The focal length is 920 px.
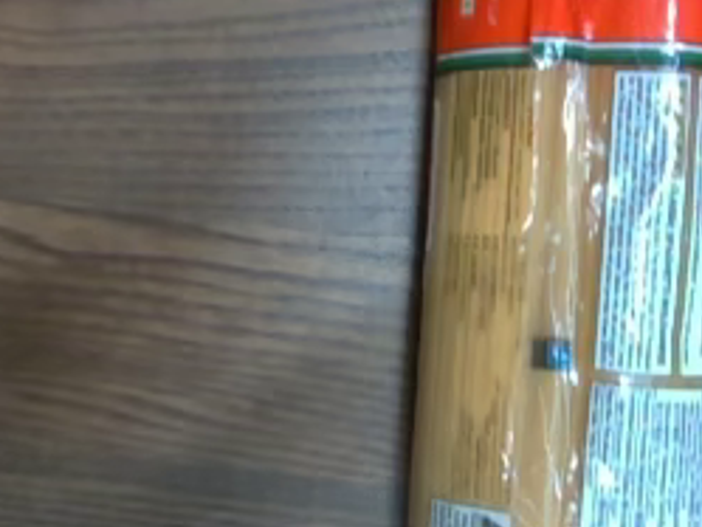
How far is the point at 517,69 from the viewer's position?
0.238m

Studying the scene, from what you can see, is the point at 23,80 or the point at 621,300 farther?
the point at 23,80

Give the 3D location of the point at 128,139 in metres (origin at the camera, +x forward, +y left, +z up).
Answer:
(0.268, 0.067, 0.037)

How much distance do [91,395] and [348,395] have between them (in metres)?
0.077

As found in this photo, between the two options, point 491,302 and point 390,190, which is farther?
point 390,190

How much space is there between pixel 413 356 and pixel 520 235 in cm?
5.9

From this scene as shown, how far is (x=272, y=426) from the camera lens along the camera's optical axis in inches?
10.82

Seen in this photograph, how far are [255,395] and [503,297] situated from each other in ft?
0.270

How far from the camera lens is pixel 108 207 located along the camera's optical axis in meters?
0.269

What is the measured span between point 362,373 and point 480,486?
2.05 inches

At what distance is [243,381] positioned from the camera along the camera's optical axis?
0.898 feet

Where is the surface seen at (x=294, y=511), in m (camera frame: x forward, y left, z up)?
(0.276, 0.017, -0.074)

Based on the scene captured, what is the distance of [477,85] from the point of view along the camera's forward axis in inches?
9.56

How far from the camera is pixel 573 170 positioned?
0.771ft

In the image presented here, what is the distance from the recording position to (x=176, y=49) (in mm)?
268

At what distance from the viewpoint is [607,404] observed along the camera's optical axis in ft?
0.771

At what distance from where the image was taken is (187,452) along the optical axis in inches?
10.76

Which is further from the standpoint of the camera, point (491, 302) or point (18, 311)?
point (18, 311)

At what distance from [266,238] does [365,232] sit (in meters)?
0.029

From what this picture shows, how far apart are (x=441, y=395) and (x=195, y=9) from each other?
0.436 feet

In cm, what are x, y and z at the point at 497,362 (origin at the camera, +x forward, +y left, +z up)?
(23.9, -3.7, -2.5)
